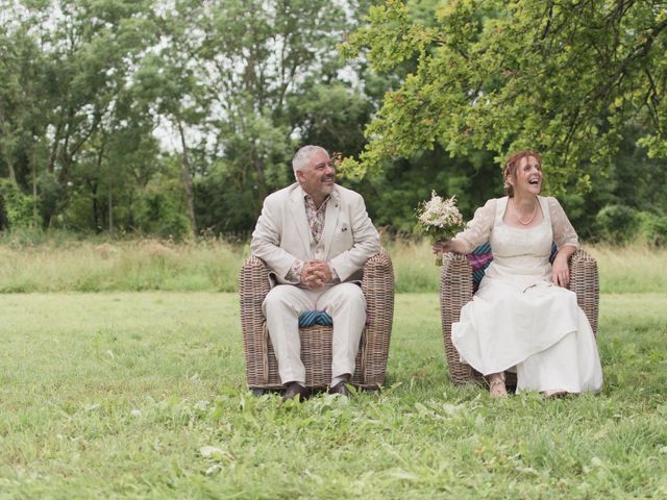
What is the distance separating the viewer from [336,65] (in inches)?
1134

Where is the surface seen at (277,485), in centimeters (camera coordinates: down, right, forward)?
(85, -20, 309)

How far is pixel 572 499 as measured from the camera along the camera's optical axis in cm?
300

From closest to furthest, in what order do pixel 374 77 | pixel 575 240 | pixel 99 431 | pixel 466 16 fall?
pixel 99 431
pixel 575 240
pixel 466 16
pixel 374 77

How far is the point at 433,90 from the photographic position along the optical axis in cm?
776

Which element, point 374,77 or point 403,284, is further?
point 374,77

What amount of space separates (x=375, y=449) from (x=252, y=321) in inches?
65.4

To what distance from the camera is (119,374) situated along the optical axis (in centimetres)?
579

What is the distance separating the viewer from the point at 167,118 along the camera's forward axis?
2948 centimetres

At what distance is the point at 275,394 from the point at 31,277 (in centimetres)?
986

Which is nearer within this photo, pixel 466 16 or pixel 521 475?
pixel 521 475

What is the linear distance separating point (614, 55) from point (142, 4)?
23.3 m

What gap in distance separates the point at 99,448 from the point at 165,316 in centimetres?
629

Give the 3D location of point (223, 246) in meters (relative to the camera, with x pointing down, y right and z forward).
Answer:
(-0.06, -1.95, 15.22)

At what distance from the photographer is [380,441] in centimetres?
373

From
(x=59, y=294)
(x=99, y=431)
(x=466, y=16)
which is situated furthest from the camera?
(x=59, y=294)

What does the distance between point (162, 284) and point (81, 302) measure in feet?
8.24

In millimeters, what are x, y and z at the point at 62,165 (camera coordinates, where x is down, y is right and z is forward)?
(-3199, -10223, 32344)

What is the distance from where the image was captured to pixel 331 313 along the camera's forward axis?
198 inches

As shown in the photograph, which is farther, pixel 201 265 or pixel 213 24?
pixel 213 24

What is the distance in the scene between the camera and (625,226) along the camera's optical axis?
26609mm

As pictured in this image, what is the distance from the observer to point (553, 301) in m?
4.86

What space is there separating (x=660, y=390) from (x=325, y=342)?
6.37 feet
